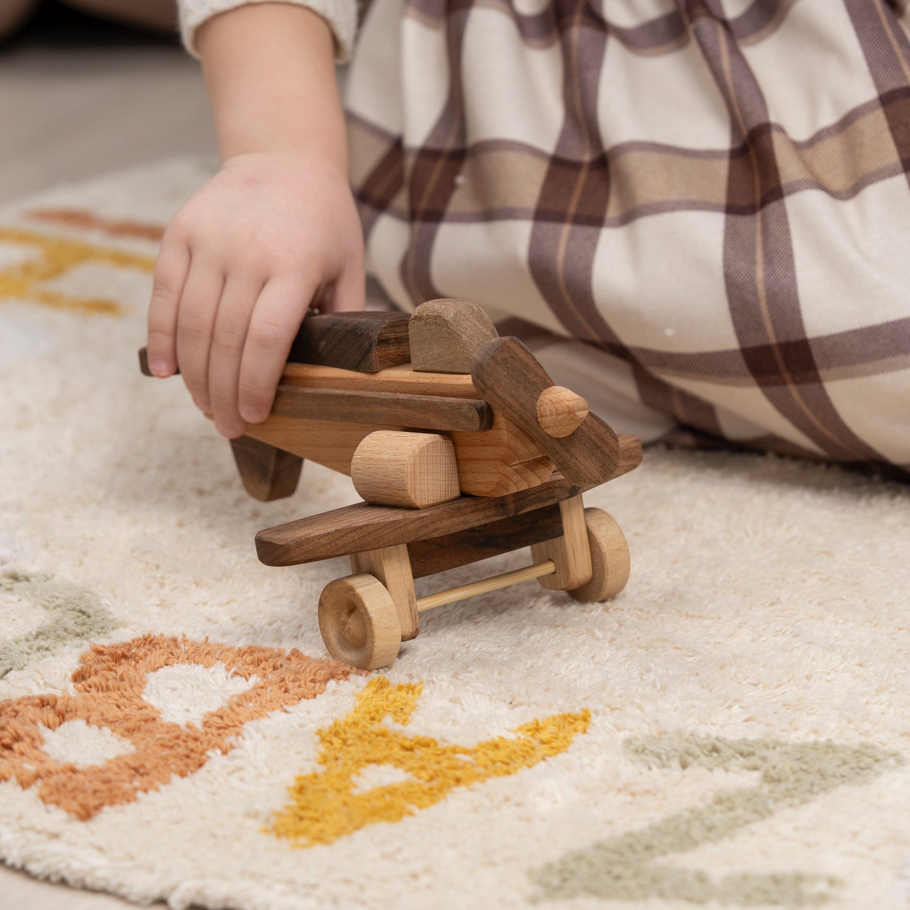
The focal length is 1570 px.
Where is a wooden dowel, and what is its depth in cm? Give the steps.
Position in the image: (486, 585)
Edges: (417, 605), (555, 565)
Apparent size = sqrt((555 - 417)^2 + (605 - 565)^2) = 144 px
Actual size: about 4.8 cm
Distance from the camera = focal length * actual size / apparent size = 1570 * 4.8 / 144 = 52.3 cm
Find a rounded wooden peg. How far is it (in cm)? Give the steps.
Position in the image: (405, 468)
Edges: (351, 465), (457, 472)
Apparent size = sqrt((457 - 351)^2 + (472 - 465)^2) = 106 px
Actual size: about 3.3 cm
Distance from the camera = focal length * actual size / apparent size = 1570 * 3.3 / 106 = 48.9 cm
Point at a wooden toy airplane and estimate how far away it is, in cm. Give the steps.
Position in the image: (431, 467)
Edges: (143, 368), (616, 525)
Apparent size = sqrt((616 - 143)^2 + (525 - 368)^2) = 498 px
Actual size: about 15.9 cm
Distance from the camera = focal length * actual size / apparent size = 1570 * 15.9 / 498 = 50.1 cm
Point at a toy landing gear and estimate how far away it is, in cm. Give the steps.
Position in the image: (554, 567)
Edges: (319, 627), (625, 542)
Apparent size = sqrt((625 - 319)^2 + (627 - 542)^2) = 318 px
Actual size: about 10.4 cm
Distance from the camera = focal length * actual size / apparent size = 1570 * 10.4 / 318 = 51.3 cm
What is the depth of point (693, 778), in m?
0.439
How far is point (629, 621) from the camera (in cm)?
52.7
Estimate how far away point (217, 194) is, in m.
0.599
